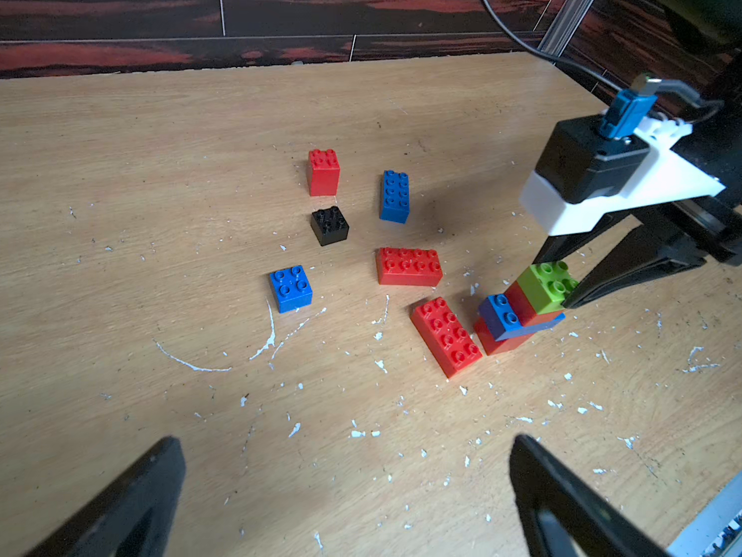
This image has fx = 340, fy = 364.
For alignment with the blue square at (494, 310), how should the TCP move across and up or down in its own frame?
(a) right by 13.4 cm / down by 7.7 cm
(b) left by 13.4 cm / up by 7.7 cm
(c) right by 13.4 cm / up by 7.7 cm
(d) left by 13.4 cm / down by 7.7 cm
a

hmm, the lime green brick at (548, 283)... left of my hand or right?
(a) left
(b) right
b

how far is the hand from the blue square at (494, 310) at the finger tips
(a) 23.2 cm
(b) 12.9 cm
a

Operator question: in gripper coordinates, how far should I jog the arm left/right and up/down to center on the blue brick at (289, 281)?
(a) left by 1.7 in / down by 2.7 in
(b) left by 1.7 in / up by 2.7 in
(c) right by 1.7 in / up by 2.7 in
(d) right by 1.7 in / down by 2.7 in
a

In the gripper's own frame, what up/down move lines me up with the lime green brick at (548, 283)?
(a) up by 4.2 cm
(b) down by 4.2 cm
b

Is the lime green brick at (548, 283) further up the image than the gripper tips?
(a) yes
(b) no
a

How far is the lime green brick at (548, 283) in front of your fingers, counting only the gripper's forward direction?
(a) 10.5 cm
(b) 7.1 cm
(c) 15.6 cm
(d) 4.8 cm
c

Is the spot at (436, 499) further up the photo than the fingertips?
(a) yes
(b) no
b

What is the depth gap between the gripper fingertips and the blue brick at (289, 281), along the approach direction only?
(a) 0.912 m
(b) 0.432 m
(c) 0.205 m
c

